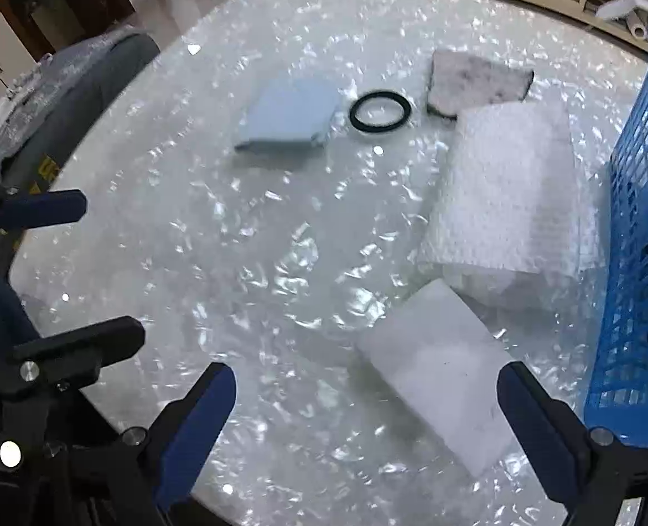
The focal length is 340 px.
[INFO] greater camera distance (the spot at (311, 68), the spot at (495, 121)): the spot at (311, 68)
[INFO] greater camera distance (the spot at (471, 103), the spot at (418, 383)): the spot at (471, 103)
[INFO] greater camera distance (the spot at (586, 161), the spot at (574, 355)): the spot at (586, 161)
[INFO] the spot at (575, 366) depth (from camera): 137 mm
[INFO] straight-line distance the spot at (311, 68) to the spot at (574, 355): 293 mm
[INFO] d(the spot at (471, 103), the spot at (586, 161)): 95 mm
[INFO] d(the spot at (575, 366), the spot at (418, 383)): 92 mm
